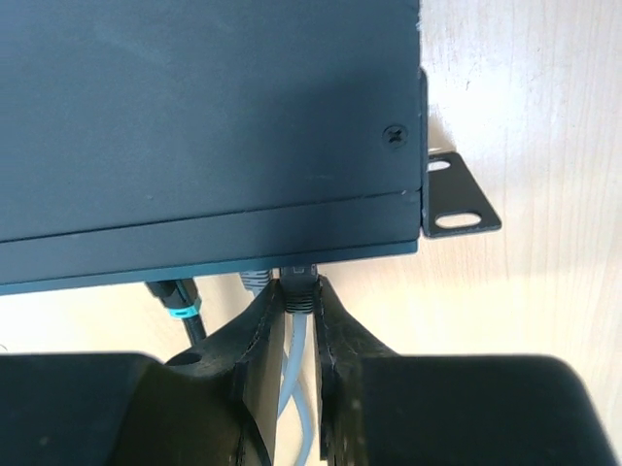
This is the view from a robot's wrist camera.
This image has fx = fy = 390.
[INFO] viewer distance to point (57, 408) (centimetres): 3.2
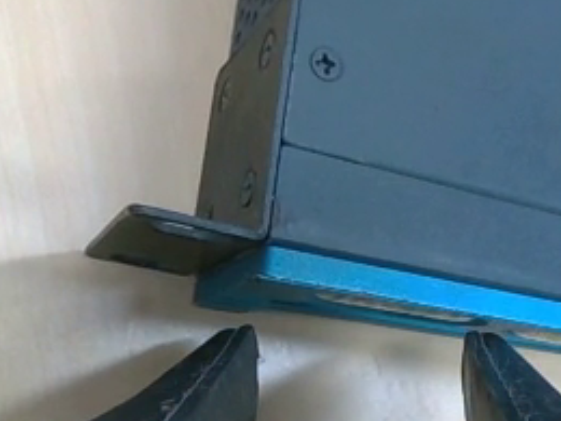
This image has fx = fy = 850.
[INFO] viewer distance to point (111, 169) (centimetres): 16.3
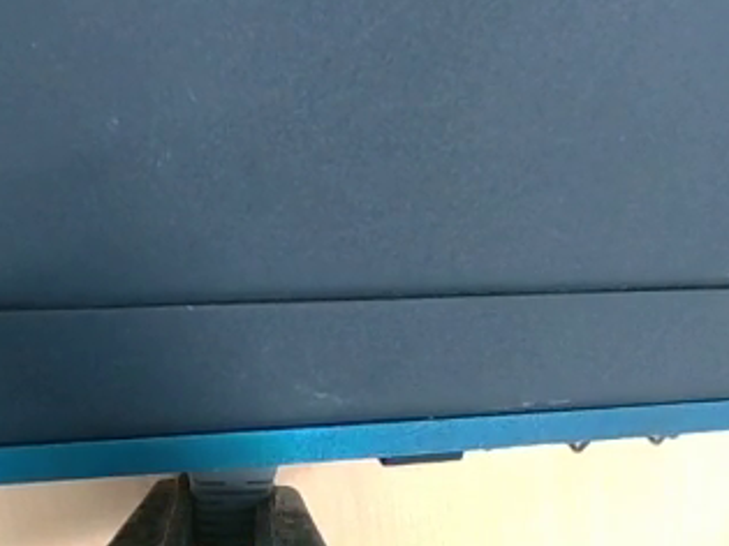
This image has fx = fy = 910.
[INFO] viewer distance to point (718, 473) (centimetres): 18.7
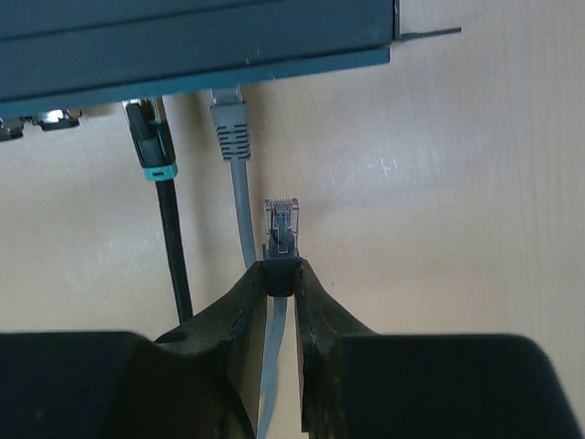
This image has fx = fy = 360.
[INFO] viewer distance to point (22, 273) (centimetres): 18.6
